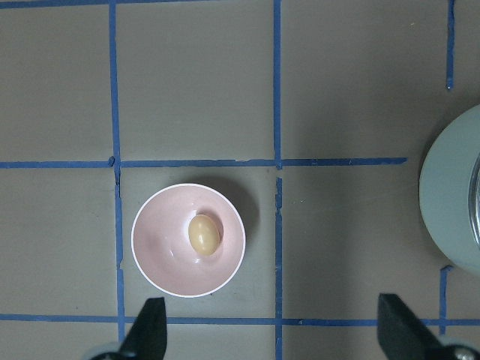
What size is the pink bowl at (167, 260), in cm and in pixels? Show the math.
Real size: about 15.3 cm
Opposite edges: (188, 184), (188, 297)
Size in pixels = 297 - 184 = 113 px
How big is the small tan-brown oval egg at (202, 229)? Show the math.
Real size: about 5.8 cm
Opposite edges: (199, 214), (208, 255)
Size in pixels = sqrt((208 - 199)^2 + (255 - 214)^2) = 42 px
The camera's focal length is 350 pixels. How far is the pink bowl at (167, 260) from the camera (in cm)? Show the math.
Depth = focal length * real size / size in pixels = 350 * 15.3 / 113 = 47.4 cm
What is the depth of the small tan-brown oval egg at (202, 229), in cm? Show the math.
Depth = focal length * real size / size in pixels = 350 * 5.8 / 42 = 48.3 cm
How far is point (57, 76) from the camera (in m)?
0.52
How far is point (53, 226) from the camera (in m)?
0.53
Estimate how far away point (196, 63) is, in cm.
50.6
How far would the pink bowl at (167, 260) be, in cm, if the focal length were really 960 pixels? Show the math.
Depth = focal length * real size / size in pixels = 960 * 15.3 / 113 = 130.0 cm
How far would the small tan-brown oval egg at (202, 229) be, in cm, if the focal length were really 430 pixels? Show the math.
Depth = focal length * real size / size in pixels = 430 * 5.8 / 42 = 59.4 cm
